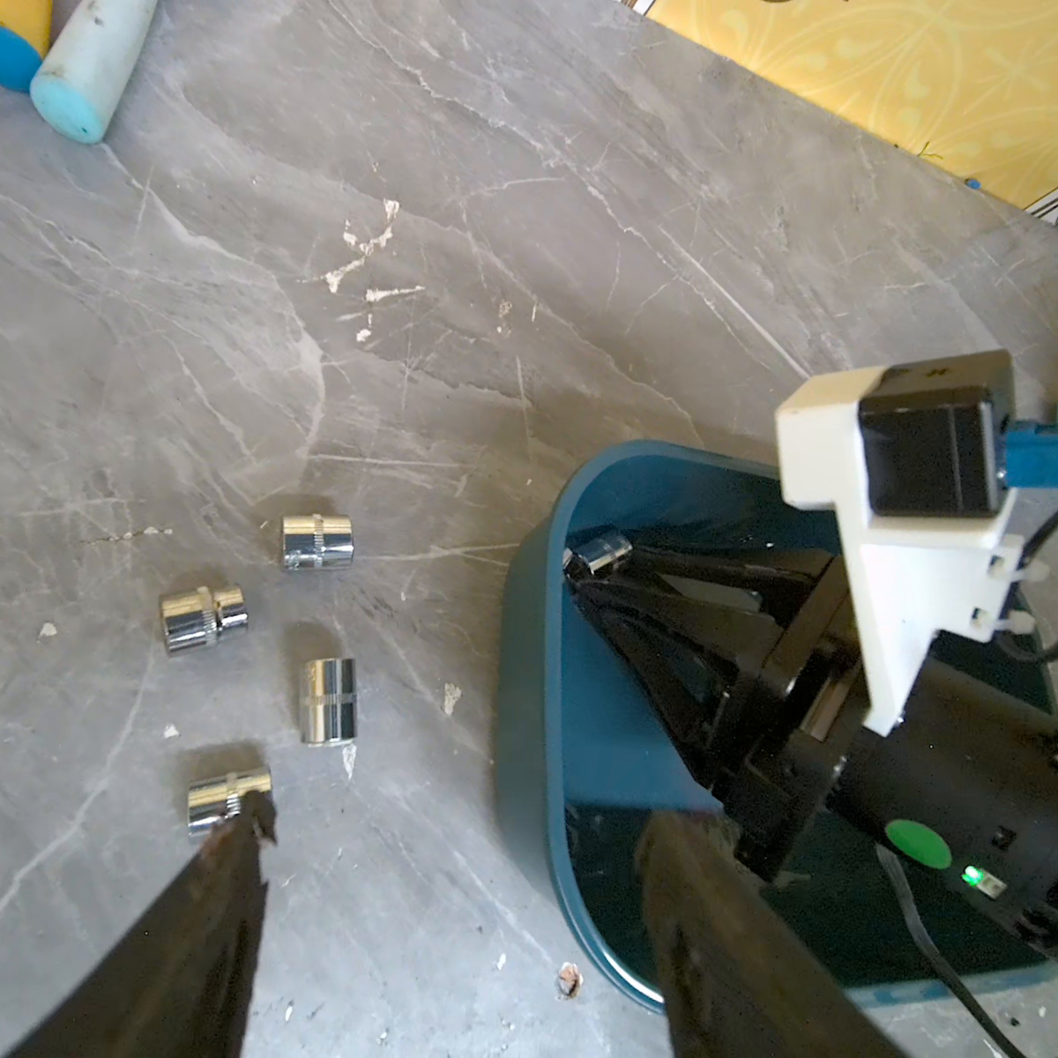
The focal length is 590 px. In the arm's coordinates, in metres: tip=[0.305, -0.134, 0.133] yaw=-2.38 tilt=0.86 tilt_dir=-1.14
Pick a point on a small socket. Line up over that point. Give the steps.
Small socket: pixel (316, 538)
Going straight down, the gripper lands at: (323, 783)
Gap right in the picture ≈ -0.010 m
Gap up in the picture ≈ 0.077 m
Picture right, in the arm's axes = (cos(yaw), sin(yaw)) = (cos(-2.38), sin(-2.38)) = (-0.724, -0.690)
Picture up, in the arm's axes = (-sin(yaw), cos(yaw)) = (0.690, -0.724)
Move = gap right × picture right + gap up × picture up = -0.010 × (-0.724, -0.690) + 0.077 × (0.690, -0.724) = (0.060, -0.049) m
Goal = tip + move = (0.305, -0.134) + (0.060, -0.049) = (0.365, -0.183) m
Length of the move = √(0.060² + (-0.049)²) = 0.077 m
Lined up before the move (within 0.02 m)? 0.077 ≥ 0.02, so no
